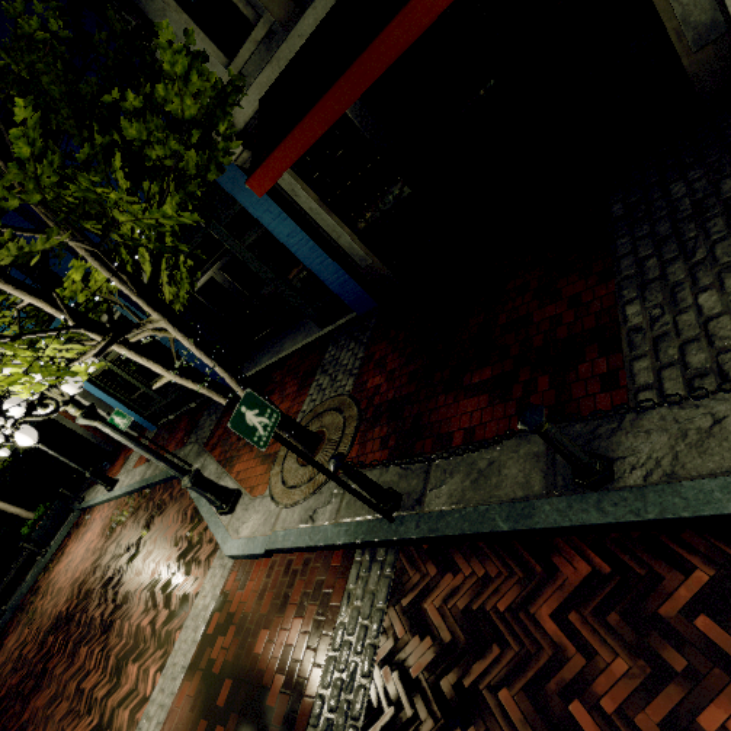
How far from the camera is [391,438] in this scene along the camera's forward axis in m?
5.53

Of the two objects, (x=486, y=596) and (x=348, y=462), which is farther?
(x=348, y=462)

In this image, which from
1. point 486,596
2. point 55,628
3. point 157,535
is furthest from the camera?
point 55,628

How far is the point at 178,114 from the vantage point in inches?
163

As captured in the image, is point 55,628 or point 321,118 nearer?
point 321,118

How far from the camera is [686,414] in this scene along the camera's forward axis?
3.29 meters

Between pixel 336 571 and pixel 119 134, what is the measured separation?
5.05 metres

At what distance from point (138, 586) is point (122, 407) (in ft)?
24.5

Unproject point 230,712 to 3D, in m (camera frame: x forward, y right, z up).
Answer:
(4.72, -1.38, -3.52)

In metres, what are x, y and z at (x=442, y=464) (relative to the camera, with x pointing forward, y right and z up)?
(4.63, 0.74, -0.97)

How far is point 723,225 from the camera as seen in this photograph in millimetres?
4085

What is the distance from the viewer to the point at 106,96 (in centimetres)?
384

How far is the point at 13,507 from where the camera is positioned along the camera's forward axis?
48.9 ft

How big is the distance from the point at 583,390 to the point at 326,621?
10.7 ft

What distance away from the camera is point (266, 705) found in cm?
445

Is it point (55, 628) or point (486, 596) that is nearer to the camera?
point (486, 596)

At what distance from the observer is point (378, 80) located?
672cm

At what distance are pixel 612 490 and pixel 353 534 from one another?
2575mm

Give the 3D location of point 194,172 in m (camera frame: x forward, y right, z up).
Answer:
(4.47, -1.70, 1.91)

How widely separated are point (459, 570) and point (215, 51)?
22.9 ft

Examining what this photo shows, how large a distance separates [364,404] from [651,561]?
396 cm

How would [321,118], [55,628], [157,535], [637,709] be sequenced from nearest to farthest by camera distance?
[637,709] < [321,118] < [157,535] < [55,628]

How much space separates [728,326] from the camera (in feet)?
11.4
